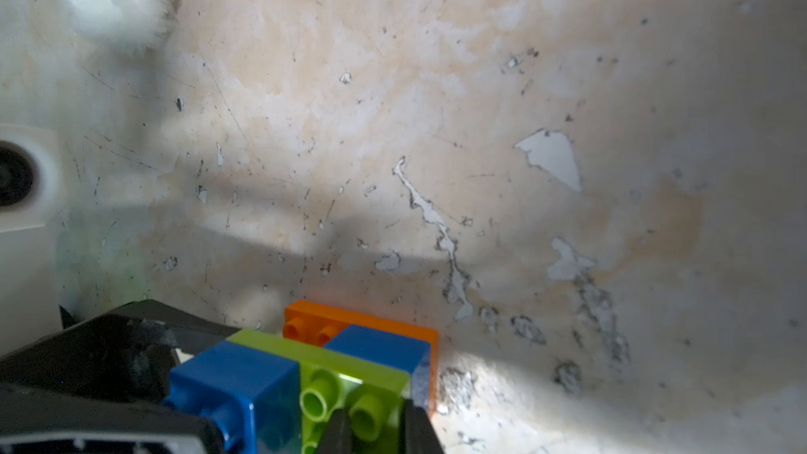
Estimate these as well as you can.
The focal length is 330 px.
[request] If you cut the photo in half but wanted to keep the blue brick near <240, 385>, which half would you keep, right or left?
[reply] left
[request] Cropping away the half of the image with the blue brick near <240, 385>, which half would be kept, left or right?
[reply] right
